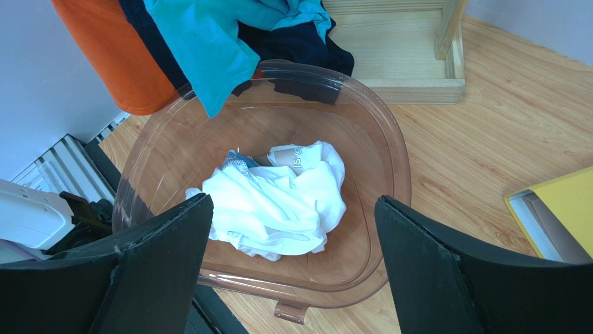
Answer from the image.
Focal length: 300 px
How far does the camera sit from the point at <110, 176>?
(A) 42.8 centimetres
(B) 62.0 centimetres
(B) 62.0 centimetres
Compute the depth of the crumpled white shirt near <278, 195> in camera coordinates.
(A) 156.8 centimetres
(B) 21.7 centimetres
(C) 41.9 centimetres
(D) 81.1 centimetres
(C) 41.9 centimetres
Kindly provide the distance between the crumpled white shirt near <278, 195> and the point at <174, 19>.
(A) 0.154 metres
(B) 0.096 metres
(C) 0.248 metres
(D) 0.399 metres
(C) 0.248 metres
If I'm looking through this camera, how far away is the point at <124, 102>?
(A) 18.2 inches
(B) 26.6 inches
(A) 18.2 inches
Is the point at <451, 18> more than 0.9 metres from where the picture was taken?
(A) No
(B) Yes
(A) No
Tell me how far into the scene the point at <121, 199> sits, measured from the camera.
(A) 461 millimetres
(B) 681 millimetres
(A) 461 millimetres
